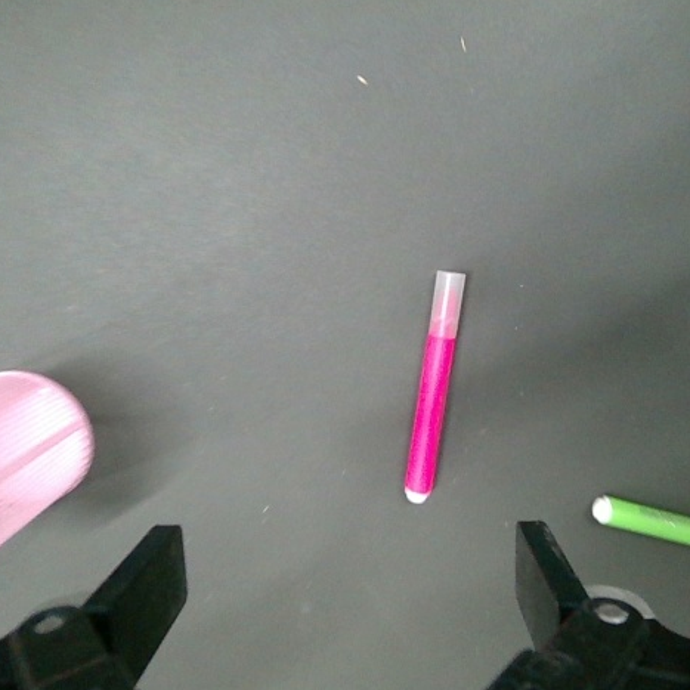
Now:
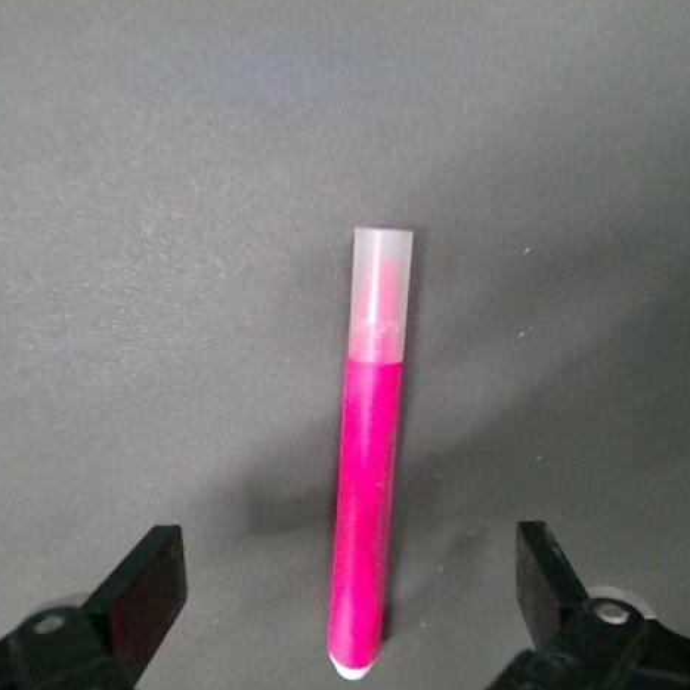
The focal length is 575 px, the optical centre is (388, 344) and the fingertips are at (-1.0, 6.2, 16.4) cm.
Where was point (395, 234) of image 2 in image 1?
[458, 276]
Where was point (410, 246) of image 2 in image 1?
[464, 281]
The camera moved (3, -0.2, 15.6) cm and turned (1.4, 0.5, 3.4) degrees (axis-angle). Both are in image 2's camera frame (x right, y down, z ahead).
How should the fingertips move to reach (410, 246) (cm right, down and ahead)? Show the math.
Same point in image 1: (464, 281)
Lens distortion: small
Without the rotation = (464, 281) rotated by (-1.4, -0.5, -3.4) degrees = (455, 291)
Disparity in x = 455 − 410 = 45 px
Pixels from centre = 455 − 388 = 67 px
Depth = (focal length × move right − pixels from centre × move ahead) ÷ disparity = (575 × 3 − 67 × 15.6) ÷ 45 = (1725 − 1045.2) ÷ 45 = 679.8 ÷ 45 = 15.1 cm
Right of the camera = (x − centre x) × depth ÷ focal length = (410 − 388) × 15.1 ÷ 575 = 0.6 cm
Down from the camera = (y − centre y) × depth ÷ focal length = (246 − 344) × 15.1 ÷ 575 = -2.6 cm
Offset = (right, down, depth) − fingertips = (0.6, -2.6, 15.1) − (-1.0, 6.2, 16.4) = (1.6, -8.8, -1.3) cm
Between the fingers? no
